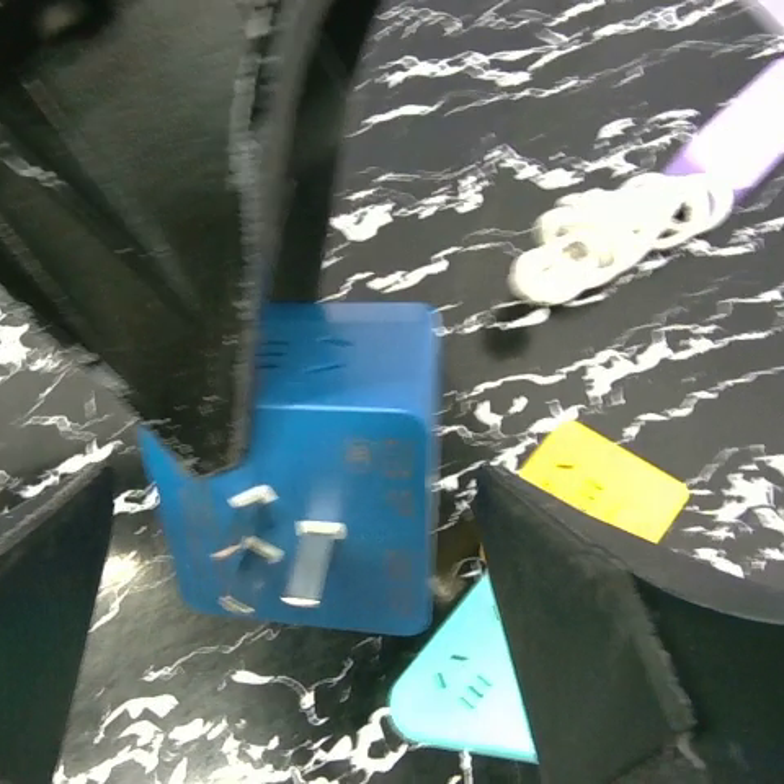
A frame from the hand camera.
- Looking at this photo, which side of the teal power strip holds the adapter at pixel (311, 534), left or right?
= left
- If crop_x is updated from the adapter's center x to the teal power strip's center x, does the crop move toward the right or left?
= right
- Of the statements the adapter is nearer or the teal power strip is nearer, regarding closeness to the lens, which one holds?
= the adapter is nearer
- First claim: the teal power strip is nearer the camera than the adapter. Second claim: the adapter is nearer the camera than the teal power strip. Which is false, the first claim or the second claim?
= the first claim
